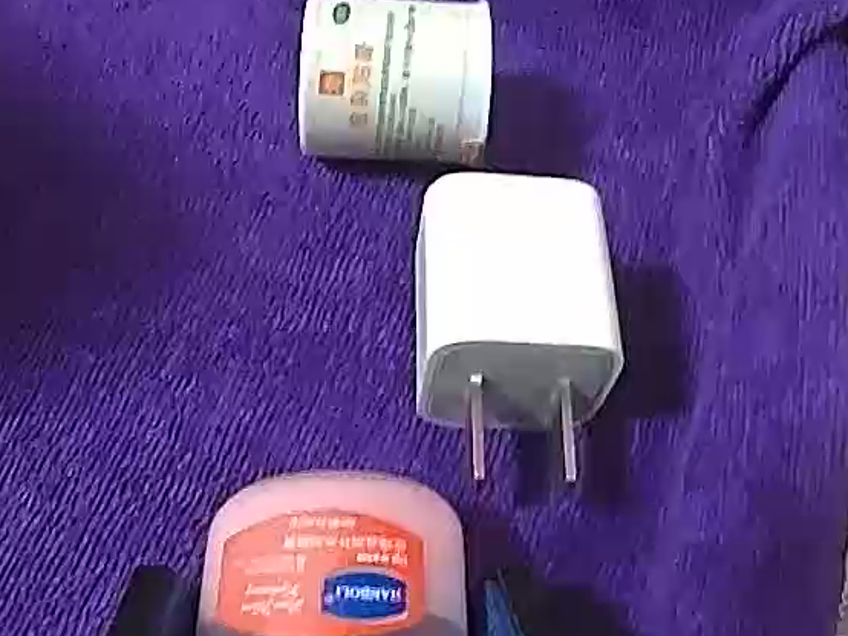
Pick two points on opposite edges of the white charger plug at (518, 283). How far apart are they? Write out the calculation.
Actual span ≈ 3.6 cm
Endpoints: (518, 175), (518, 428)
Span in the image = 428 − 175 = 253 px
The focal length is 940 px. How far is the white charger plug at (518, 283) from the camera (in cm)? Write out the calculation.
Distance from the camera = focal length × actual span / span in the image = 940 × 3.6 / 253 = 13.4 cm
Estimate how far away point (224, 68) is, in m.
0.18
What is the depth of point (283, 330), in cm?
14.9
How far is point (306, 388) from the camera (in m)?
0.14
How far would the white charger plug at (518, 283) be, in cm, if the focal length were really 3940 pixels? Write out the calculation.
Distance from the camera = focal length × actual span / span in the image = 3940 × 3.6 / 253 = 56.1 cm
